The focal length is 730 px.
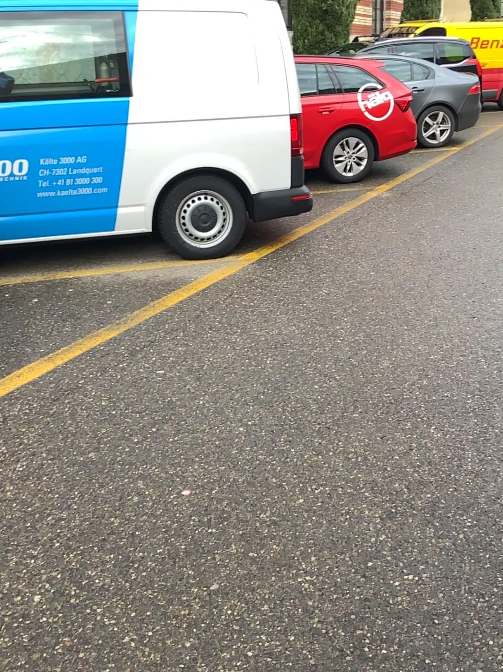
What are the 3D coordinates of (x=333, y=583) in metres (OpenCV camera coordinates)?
(0.25, 0.74, 2.22)

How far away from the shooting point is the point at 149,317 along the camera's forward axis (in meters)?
4.40

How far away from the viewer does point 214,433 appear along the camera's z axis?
308 centimetres

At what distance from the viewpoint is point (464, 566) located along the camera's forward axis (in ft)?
7.48

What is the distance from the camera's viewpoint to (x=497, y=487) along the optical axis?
2656mm

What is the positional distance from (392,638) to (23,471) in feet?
5.06

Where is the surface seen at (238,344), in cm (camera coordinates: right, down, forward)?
(-7, 5, 397)

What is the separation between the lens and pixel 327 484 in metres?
2.71

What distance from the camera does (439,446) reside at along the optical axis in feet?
9.62

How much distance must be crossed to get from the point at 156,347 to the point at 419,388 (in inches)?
55.8

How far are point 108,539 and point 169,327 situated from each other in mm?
1924

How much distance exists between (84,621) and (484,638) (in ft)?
3.63

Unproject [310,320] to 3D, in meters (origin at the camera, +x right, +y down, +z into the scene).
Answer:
(0.34, -0.09, 4.27)

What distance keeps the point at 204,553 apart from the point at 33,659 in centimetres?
58

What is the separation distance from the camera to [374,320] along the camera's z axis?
425 cm

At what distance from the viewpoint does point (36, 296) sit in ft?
15.7

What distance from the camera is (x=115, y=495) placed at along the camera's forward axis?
269 centimetres

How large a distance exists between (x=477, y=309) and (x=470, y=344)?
0.51 meters
